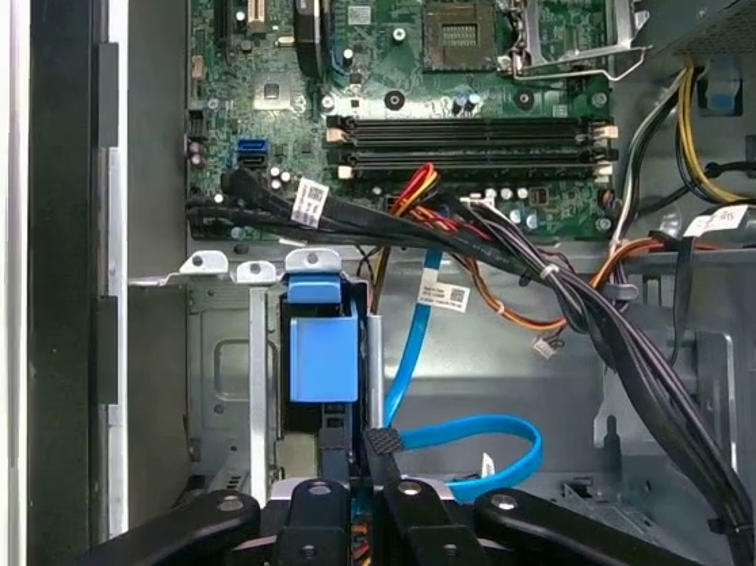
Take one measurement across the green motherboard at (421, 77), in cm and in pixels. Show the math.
True size ≈ 23.7 cm
Opposite edges: (190, 77), (602, 77)
Apparent size = 602 - 190 = 412 px
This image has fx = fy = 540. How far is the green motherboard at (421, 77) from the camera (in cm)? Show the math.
Depth = focal length * true size / apparent size = 540 * 23.7 / 412 = 31.1 cm
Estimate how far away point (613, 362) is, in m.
0.226
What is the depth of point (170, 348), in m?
0.285
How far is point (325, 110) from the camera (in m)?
0.312
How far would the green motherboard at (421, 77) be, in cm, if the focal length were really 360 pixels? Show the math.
Depth = focal length * true size / apparent size = 360 * 23.7 / 412 = 20.7 cm
